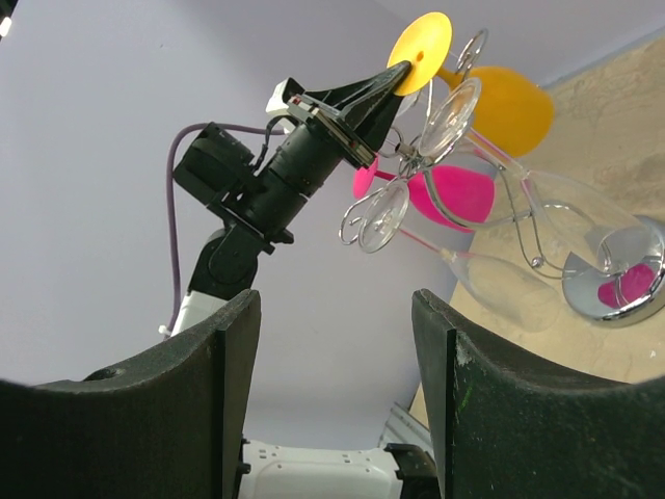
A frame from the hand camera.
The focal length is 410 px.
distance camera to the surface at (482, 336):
3.9 inches
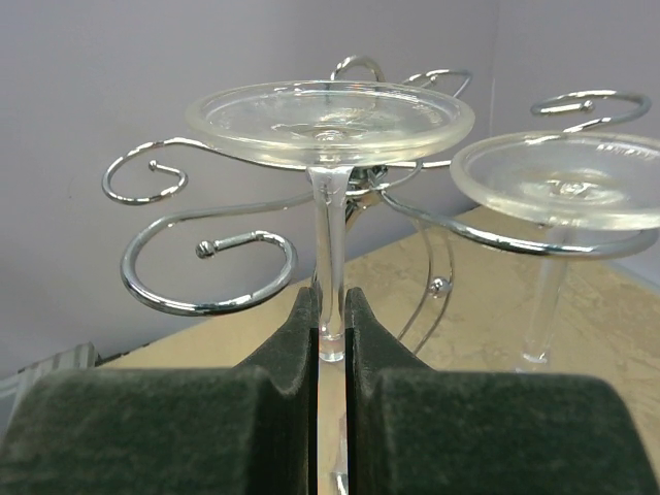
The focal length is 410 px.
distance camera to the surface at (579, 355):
18.0 inches
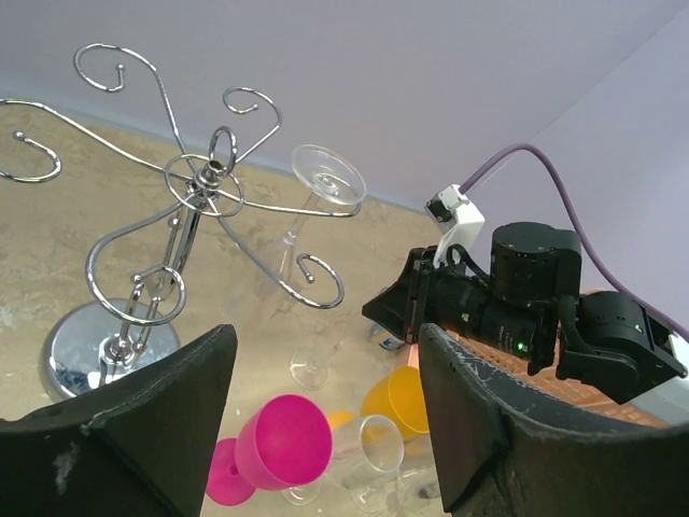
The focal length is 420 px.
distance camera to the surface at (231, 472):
19.7 inches
